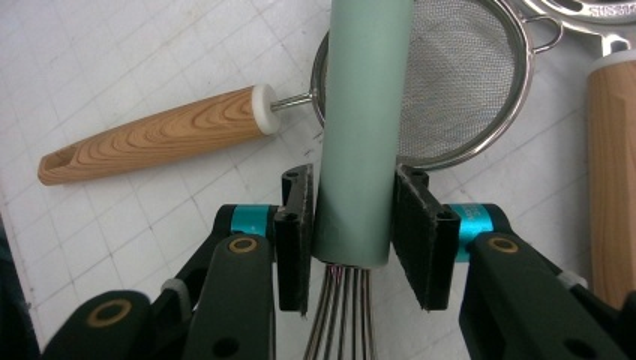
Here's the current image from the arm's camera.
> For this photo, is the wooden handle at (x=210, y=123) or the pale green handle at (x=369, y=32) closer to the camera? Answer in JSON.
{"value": "pale green handle"}
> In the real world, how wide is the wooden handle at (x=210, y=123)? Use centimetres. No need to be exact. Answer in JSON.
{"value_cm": 2}
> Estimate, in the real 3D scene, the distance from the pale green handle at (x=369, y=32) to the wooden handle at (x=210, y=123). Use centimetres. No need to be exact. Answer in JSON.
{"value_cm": 6}
